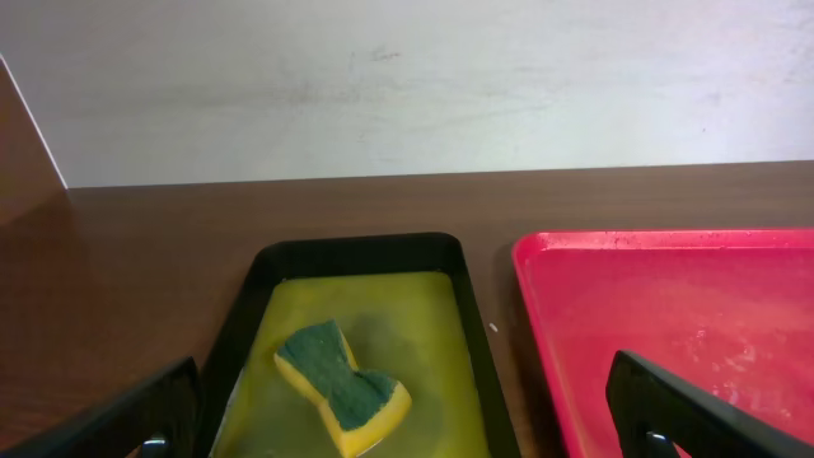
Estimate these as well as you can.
Report fingertip-to-tray seen at (x=693, y=298) range. No need to be exact. Spell it out. thirty-six centimetres
